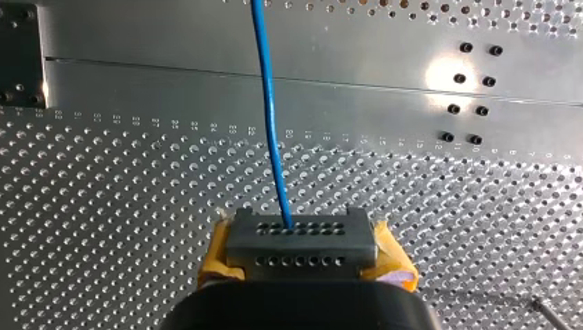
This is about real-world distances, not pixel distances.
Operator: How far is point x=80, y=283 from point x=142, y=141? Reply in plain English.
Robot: ~7.6 in
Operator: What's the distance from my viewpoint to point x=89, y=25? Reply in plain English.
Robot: 16.2 in, roughly.
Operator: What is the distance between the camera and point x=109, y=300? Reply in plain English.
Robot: 19.5 in, roughly.
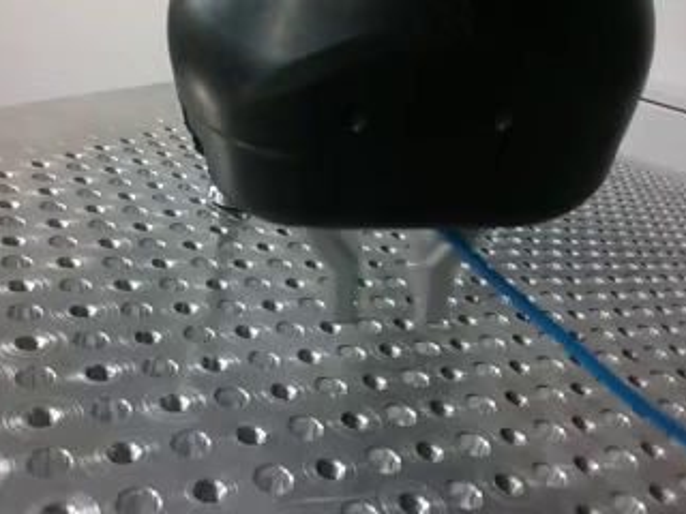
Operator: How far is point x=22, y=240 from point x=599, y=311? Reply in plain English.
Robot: ~8.7 in
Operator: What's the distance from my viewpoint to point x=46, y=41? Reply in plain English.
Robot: 52.8 in, roughly.
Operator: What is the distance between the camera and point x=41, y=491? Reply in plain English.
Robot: 4.8 in, roughly.
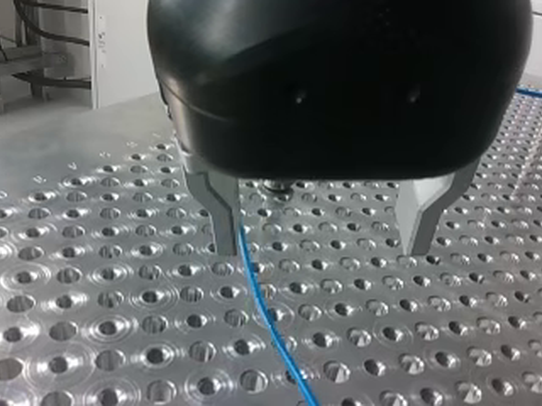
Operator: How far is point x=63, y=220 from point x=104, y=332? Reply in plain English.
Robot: ~2.7 in
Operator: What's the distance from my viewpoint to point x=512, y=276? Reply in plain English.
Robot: 9.2 in, roughly.
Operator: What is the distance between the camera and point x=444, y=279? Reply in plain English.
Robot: 9.0 in, roughly.
